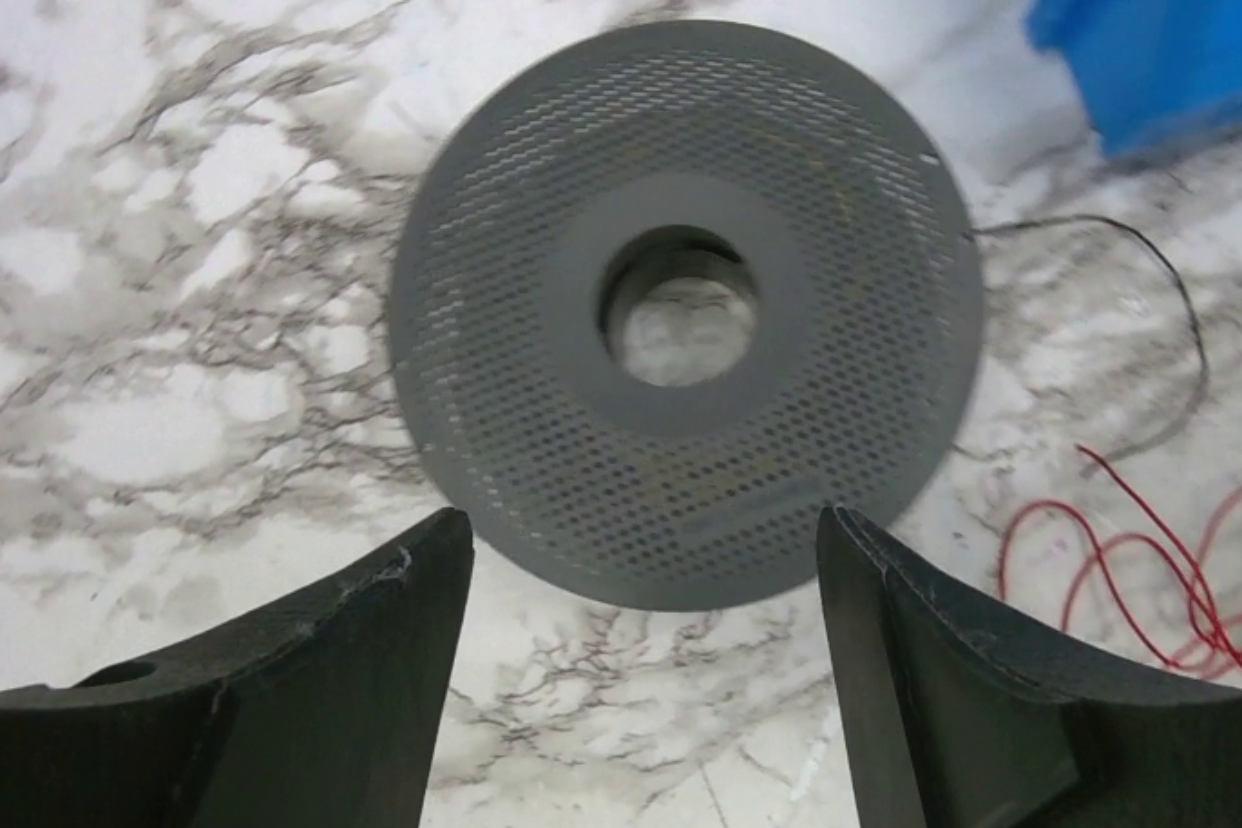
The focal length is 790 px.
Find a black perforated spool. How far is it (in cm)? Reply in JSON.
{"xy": [692, 125], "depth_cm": 26.4}
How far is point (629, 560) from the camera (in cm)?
25.1
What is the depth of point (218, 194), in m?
0.351
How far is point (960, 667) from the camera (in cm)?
7.6
